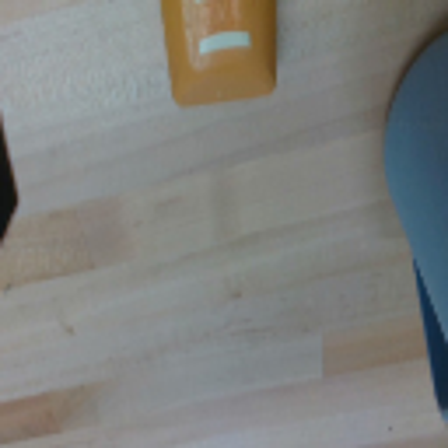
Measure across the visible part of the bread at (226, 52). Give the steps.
True size ≈ 4.0 cm
Opposite edges: (169, 52), (274, 52)
Size in the image = 274 − 169 = 105 px
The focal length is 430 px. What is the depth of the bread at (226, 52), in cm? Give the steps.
Depth = focal length × true size / size in the image = 430 × 4.0 / 105 = 16.4 cm
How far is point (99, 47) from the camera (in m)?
0.189
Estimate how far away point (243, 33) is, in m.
0.159
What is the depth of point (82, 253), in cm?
24.0
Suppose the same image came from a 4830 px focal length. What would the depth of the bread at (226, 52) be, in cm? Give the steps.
Depth = focal length × true size / size in the image = 4830 × 4.0 / 105 = 184.0 cm
